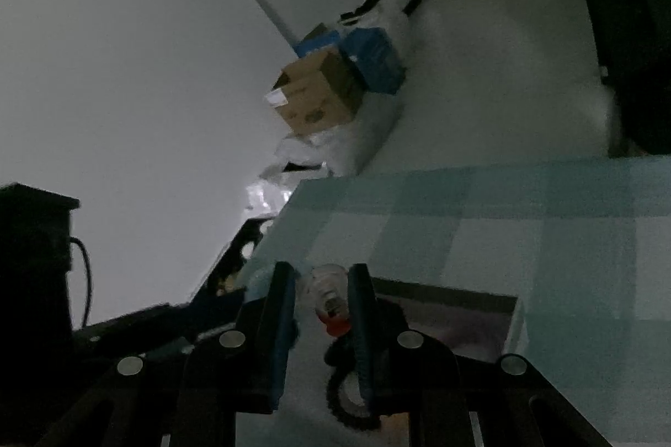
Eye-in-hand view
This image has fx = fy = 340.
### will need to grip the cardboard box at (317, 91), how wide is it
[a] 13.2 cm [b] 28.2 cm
b

